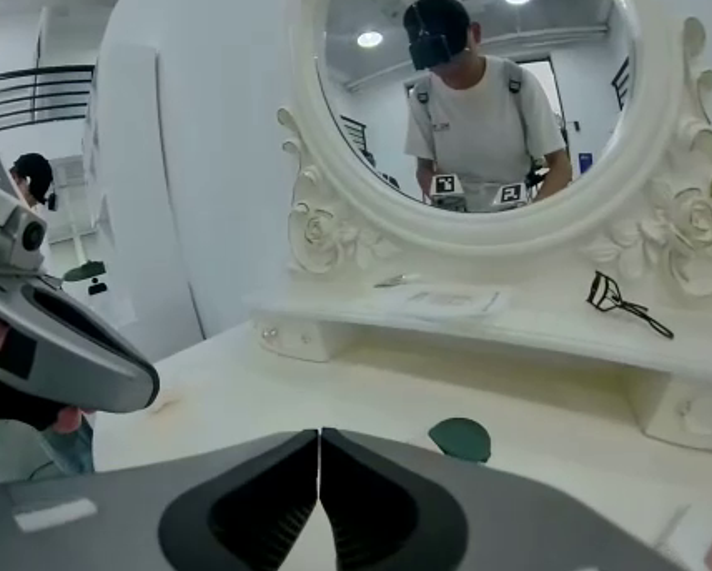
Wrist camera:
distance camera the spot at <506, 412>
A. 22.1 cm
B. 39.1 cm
A
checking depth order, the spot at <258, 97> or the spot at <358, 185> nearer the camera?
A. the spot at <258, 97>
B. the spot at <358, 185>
B
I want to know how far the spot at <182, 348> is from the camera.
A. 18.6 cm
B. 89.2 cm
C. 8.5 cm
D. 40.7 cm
B
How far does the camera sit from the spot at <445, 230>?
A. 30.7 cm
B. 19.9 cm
A
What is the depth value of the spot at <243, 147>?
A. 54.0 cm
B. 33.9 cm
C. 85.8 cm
A
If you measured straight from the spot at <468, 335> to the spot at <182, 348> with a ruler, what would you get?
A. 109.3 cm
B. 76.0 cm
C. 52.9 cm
A
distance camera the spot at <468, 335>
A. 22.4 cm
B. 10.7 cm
A
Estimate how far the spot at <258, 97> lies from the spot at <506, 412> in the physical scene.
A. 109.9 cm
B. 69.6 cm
B
